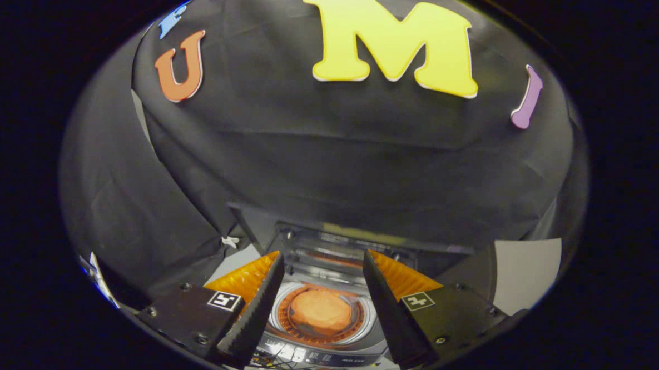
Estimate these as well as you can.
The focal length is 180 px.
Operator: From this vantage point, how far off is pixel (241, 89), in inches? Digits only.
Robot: 15.5
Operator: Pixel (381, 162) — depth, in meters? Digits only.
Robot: 0.510
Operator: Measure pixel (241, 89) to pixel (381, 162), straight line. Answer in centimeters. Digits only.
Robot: 46.8
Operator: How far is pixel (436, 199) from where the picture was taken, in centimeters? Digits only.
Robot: 58.8
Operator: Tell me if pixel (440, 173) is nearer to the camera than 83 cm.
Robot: yep
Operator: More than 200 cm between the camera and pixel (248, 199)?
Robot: nope
